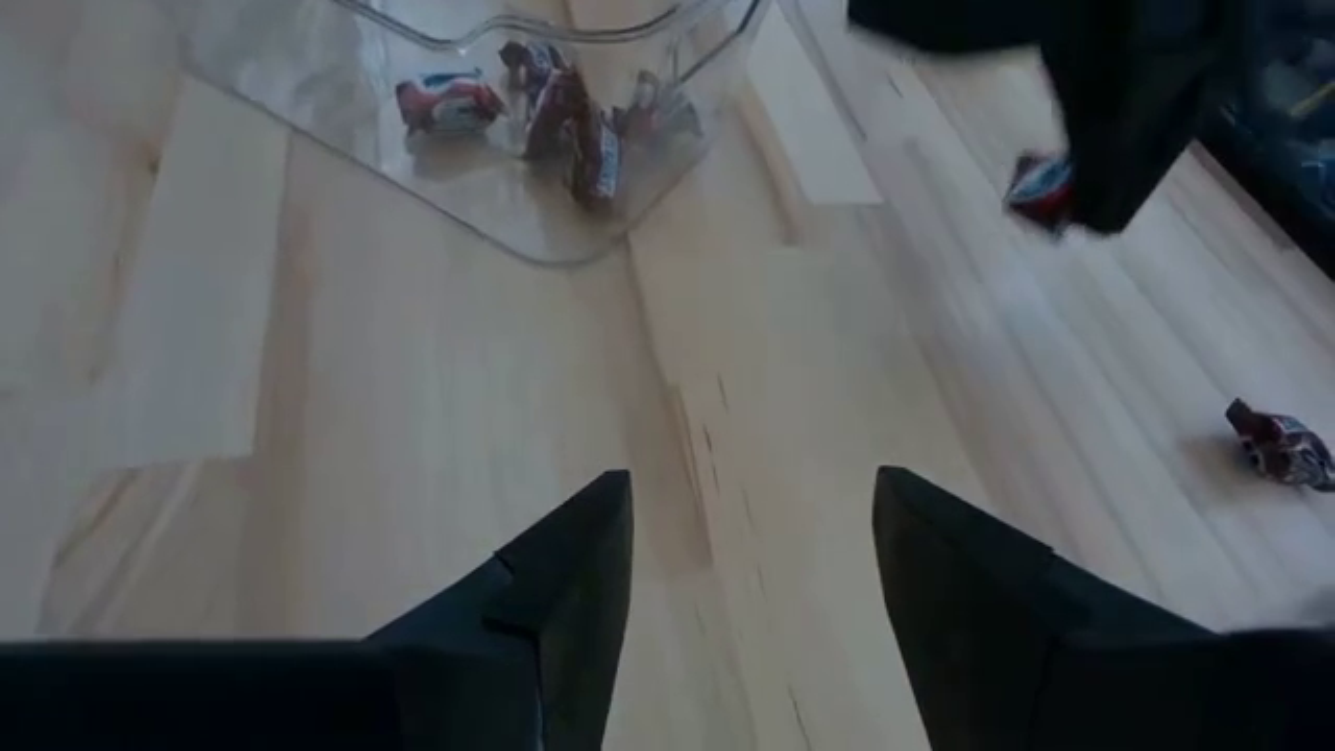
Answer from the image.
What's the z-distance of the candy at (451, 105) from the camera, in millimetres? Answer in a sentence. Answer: The candy at (451, 105) lies at roughly 293 millimetres from the camera.
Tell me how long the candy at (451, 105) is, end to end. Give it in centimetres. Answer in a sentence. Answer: The physical length of the candy at (451, 105) comes to roughly 4.3 centimetres.
